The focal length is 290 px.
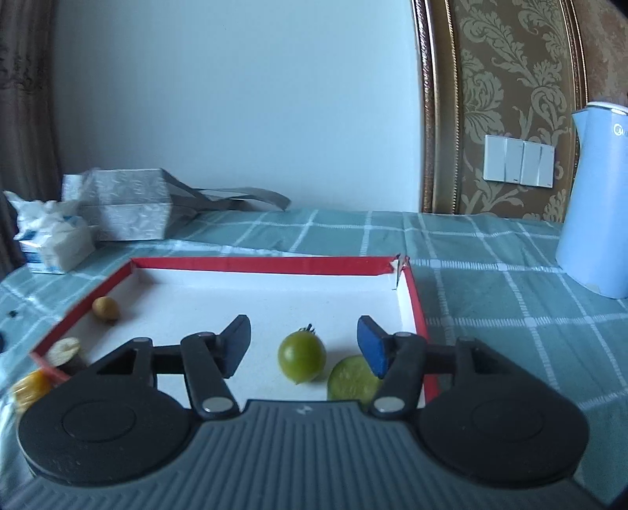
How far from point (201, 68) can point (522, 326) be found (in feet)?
2.59

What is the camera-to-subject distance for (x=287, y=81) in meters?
0.57

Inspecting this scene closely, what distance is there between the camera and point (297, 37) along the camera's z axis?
51.7cm

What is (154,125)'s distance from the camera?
686mm

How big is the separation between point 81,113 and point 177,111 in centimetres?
46.4

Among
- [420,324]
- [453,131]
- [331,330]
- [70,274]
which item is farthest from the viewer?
[453,131]

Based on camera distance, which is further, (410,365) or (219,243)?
(219,243)

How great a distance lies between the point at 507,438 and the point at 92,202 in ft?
1.97

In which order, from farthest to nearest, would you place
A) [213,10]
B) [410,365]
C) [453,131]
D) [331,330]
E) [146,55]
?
[146,55], [213,10], [453,131], [331,330], [410,365]

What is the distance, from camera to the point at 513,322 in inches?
8.42

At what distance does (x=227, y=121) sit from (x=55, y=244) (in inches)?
18.67

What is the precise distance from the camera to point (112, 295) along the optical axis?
279mm

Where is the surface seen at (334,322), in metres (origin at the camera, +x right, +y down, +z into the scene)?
(0.028, 0.062, 0.243)

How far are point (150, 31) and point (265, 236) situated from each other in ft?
2.33

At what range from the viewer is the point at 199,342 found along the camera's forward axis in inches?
3.45

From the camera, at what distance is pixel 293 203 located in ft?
2.26

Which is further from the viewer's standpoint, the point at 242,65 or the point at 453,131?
the point at 242,65

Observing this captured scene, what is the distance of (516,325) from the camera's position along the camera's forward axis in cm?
21.0

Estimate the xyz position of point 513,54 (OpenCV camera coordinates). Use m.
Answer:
(0.405, -0.375, 0.355)

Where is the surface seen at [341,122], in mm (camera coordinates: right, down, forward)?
(83, -271, 582)

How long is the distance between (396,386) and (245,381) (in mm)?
158

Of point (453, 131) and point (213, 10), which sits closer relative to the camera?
point (453, 131)

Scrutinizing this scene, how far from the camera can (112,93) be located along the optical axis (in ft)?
2.19
